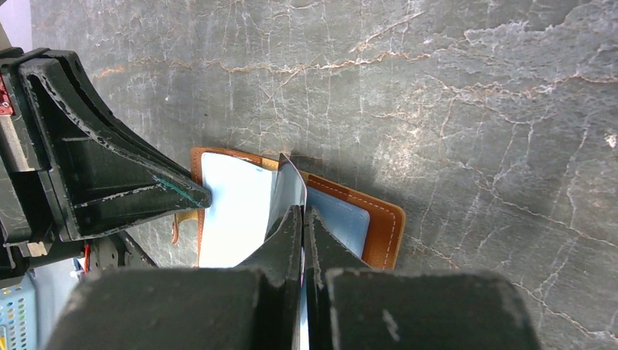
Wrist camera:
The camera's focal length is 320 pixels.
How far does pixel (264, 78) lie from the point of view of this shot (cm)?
19.0 cm.

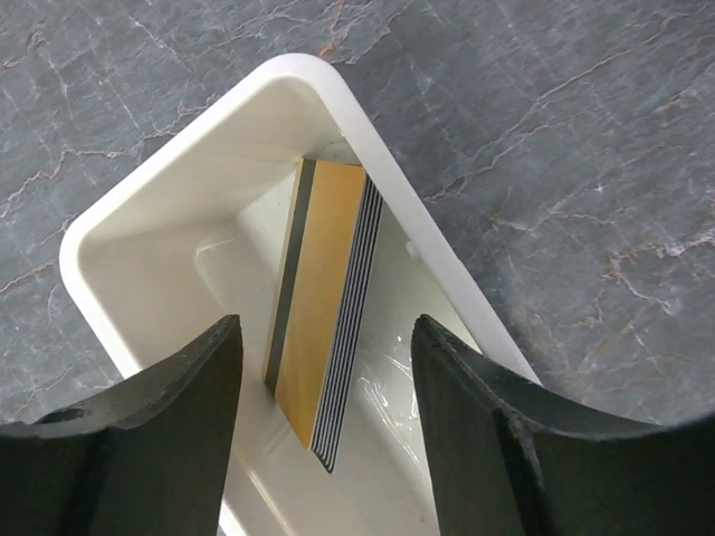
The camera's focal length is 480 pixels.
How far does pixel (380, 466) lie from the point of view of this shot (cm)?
18.6 cm.

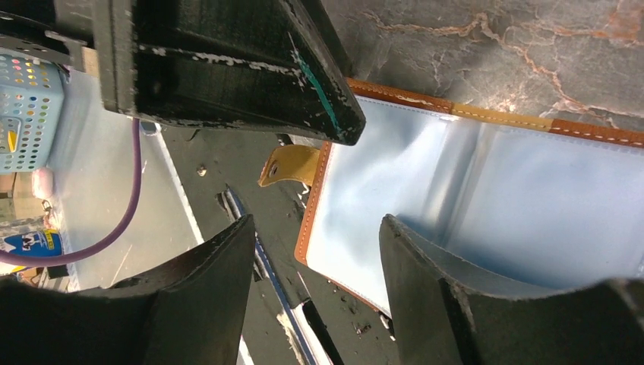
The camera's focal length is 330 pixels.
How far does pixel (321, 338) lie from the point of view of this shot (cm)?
19.1 cm.

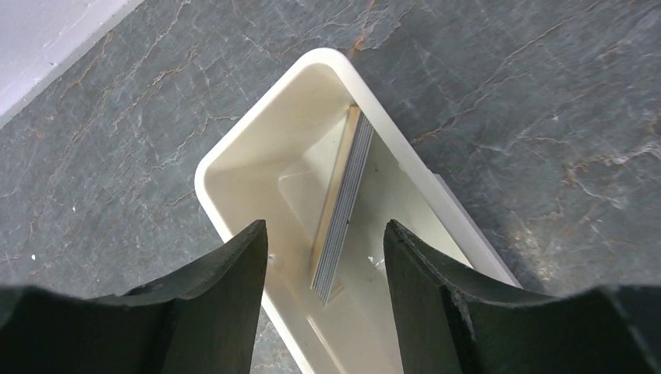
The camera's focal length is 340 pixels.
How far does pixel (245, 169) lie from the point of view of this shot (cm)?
18.3 cm.

